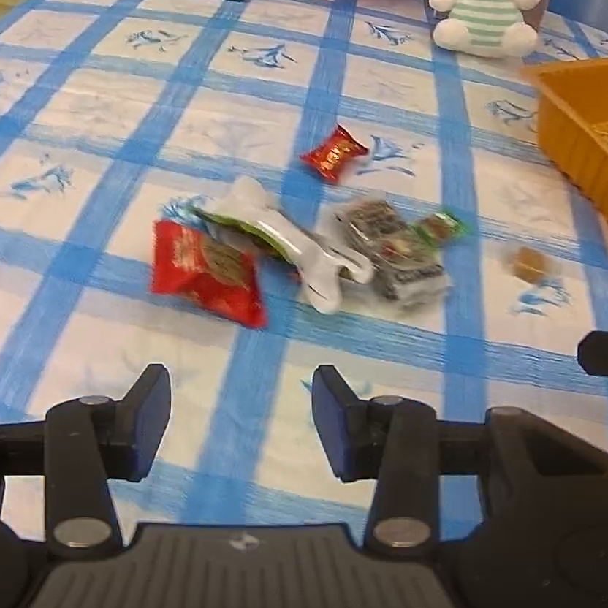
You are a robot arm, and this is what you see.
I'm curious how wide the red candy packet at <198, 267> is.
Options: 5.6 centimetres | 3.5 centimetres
3.5 centimetres
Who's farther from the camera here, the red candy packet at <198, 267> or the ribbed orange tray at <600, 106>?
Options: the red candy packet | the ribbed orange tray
the ribbed orange tray
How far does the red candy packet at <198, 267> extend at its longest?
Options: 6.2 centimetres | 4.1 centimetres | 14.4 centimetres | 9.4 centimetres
6.2 centimetres
